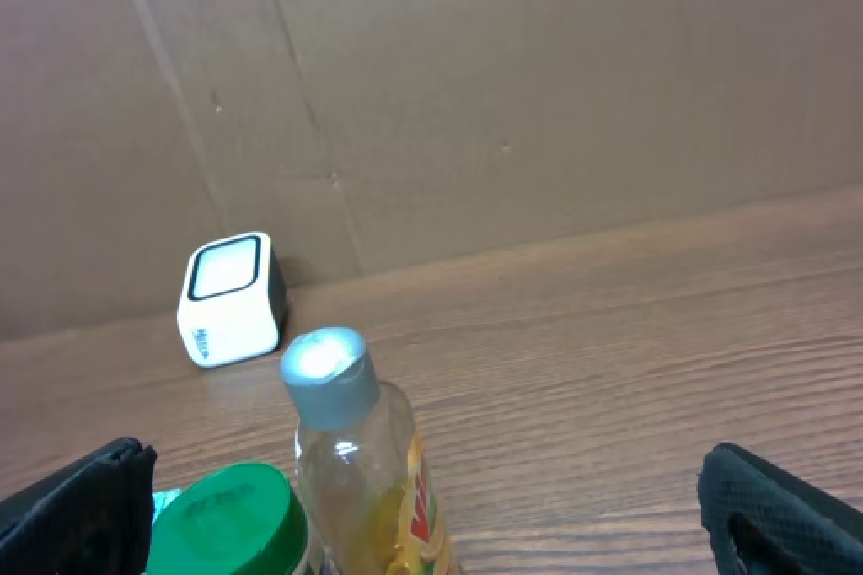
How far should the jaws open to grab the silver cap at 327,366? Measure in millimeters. 29 mm.
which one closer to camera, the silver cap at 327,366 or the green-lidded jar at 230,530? The silver cap.
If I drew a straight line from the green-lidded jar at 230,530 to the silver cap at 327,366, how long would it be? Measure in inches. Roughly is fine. 4 in.
